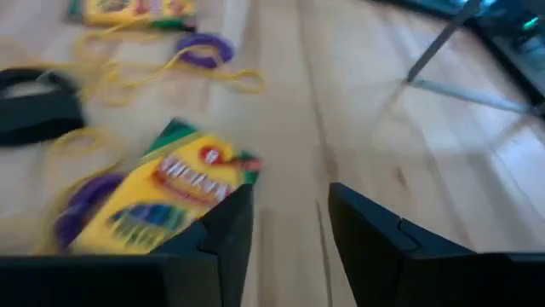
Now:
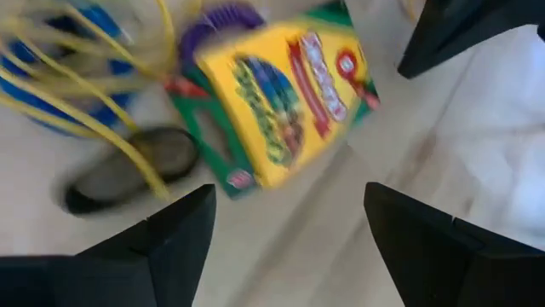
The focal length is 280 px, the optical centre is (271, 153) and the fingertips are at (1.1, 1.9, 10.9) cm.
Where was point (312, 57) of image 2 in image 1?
[177, 173]
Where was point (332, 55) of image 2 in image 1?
[194, 158]
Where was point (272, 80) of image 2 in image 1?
[153, 214]
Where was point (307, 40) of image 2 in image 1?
[166, 164]
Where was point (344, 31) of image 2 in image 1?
[195, 136]
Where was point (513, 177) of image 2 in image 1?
[416, 132]
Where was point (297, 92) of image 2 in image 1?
[182, 206]
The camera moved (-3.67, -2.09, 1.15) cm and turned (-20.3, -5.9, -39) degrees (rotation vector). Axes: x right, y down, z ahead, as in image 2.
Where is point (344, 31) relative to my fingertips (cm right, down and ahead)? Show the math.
Same point in image 1: (195, 136)
Lens distortion: small
Without the rotation = (195, 136) rotated by (20.3, 5.9, 39) degrees = (281, -2)
Shift in x = 281 - 344 = -63 px
Pixels from centre = 281 - 271 = 10 px
Depth = (focal length * move right - pixels from centre * move ahead) / shift = (280 * (-3.67) - 10 * 1.15) / (-63) = (-1027.6 - 11.5) / (-63) = -1039.1 / (-63) = 16.5 cm
Right of the camera = (x - centre x) * depth / focal length = (344 - 271) * 16.5 / 280 = 4.3 cm
Down from the camera = (y - centre y) * depth / focal length = (31 - 153) * 16.5 / 280 = -7.2 cm
Offset = (right, down, depth) - fingertips = (4.3, -7.2, 16.5) - (1.1, 1.9, 10.9) = (3.2, -9.1, 5.6) cm
Would closing now pinch that exact spot? no
